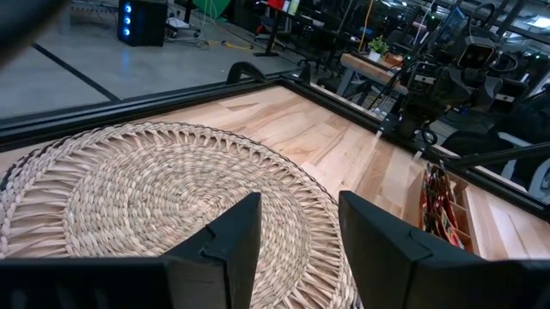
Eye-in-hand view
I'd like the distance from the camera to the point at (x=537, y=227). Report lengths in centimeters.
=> 58.0
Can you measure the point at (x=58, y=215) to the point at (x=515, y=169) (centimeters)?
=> 277.3
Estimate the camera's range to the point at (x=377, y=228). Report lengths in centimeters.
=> 7.3
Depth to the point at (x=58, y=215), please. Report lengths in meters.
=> 0.241
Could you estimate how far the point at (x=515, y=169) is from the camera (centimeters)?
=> 212.6
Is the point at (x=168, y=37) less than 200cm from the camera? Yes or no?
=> no
